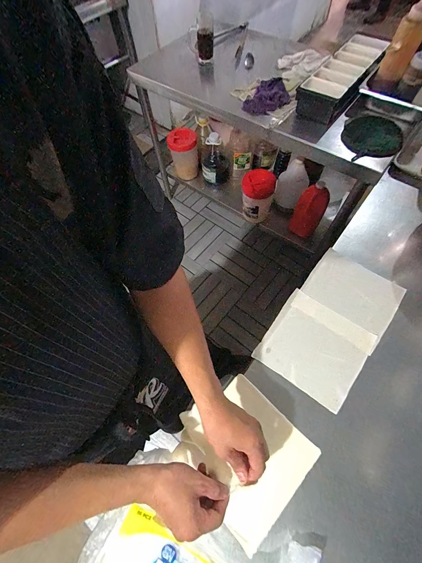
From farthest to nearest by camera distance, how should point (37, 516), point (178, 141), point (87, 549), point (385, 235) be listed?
point (178, 141)
point (385, 235)
point (87, 549)
point (37, 516)

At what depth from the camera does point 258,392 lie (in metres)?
0.55

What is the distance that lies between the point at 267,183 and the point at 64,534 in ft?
5.73

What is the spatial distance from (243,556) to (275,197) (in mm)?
1368

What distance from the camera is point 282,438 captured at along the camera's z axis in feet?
1.66

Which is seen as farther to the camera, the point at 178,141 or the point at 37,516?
the point at 178,141

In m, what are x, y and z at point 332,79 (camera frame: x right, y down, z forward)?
(0.422, -0.703, 0.891)

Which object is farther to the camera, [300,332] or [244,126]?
[244,126]

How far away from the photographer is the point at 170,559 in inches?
16.71

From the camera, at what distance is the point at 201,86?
4.644 feet

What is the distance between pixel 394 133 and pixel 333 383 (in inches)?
35.99

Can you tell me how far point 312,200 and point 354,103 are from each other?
417 mm

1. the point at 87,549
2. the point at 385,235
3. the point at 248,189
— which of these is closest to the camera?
the point at 87,549

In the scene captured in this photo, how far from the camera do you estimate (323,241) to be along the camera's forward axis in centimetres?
130.8

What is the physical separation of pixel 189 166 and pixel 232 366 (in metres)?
1.32

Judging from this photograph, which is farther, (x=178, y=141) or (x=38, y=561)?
(x=178, y=141)

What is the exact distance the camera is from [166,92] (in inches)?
44.35

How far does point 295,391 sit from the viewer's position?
1.780 ft

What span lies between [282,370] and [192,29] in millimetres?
1438

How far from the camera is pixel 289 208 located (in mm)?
1381

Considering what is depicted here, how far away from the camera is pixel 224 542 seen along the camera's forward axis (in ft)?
1.44

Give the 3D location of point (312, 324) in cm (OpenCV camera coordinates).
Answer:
(24.3, 10.2, 61.0)

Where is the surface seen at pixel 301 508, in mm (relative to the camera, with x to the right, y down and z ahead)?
(166, 413, 466)
